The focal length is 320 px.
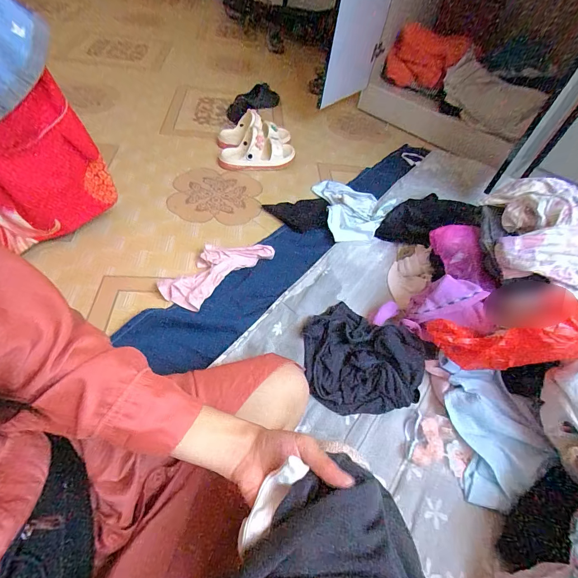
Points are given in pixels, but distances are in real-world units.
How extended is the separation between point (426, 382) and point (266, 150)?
899mm

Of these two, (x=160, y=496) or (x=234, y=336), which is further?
(x=234, y=336)

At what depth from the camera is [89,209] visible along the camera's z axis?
0.801 meters

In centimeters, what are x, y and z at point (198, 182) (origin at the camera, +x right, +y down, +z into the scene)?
(-30.1, -35.5, 105.9)

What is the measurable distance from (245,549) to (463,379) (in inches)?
21.43

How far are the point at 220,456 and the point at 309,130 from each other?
1.383 meters

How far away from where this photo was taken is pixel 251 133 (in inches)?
44.80

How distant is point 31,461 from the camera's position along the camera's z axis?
30.2cm

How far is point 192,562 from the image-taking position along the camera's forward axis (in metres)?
0.356

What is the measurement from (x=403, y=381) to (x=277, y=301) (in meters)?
0.316

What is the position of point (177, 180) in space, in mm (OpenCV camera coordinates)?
(-372, -363, 1060)

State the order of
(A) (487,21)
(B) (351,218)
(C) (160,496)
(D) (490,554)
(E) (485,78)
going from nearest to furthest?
(C) (160,496) < (D) (490,554) < (B) (351,218) < (A) (487,21) < (E) (485,78)

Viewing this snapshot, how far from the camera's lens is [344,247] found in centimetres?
88.8

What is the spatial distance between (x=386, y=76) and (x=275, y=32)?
1.124 m

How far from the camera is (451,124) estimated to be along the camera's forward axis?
139.1 cm

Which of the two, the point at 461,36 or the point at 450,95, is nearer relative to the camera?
the point at 461,36

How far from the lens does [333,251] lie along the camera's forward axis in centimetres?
86.6

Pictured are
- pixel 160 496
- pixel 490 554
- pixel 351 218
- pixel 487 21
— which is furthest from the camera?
pixel 487 21

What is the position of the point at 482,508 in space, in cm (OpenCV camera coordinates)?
(32.4, 36.6, 53.1)

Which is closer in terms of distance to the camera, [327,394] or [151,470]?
[151,470]

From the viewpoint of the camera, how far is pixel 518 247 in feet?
2.029

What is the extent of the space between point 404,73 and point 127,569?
1820 mm

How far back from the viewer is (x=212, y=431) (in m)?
0.312
